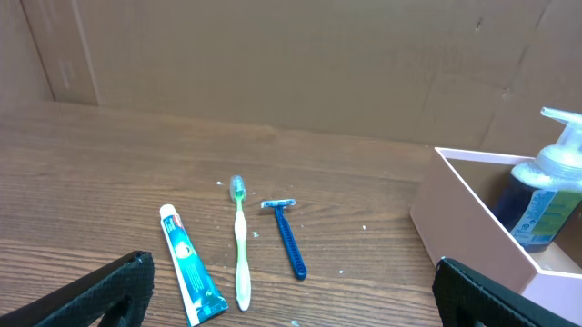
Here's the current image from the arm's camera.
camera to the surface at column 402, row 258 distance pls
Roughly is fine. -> About 33 cm.
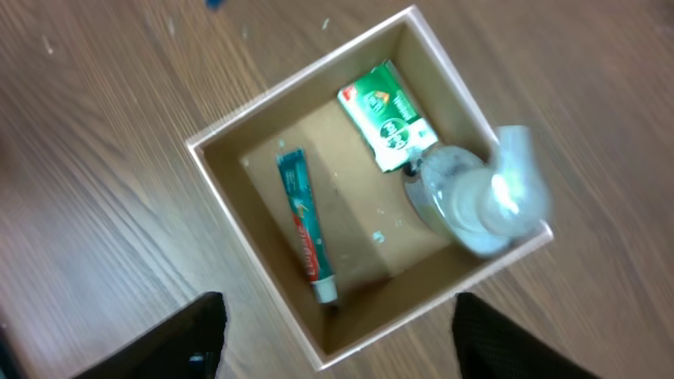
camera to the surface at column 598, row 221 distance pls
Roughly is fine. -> About 33 cm.
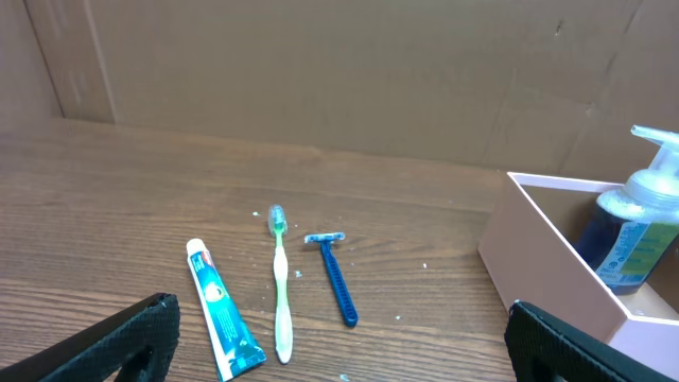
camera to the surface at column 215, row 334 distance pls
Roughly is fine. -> About 26 cm.
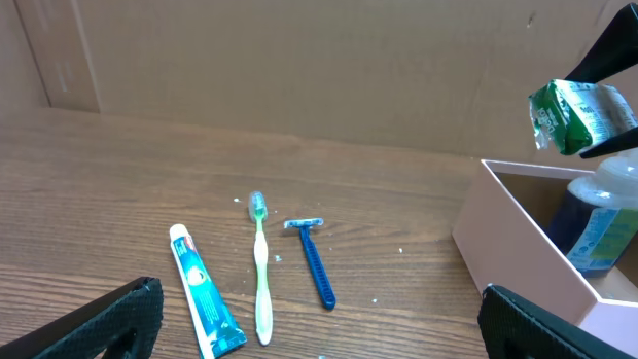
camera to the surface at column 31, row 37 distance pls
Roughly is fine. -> About 57 cm.
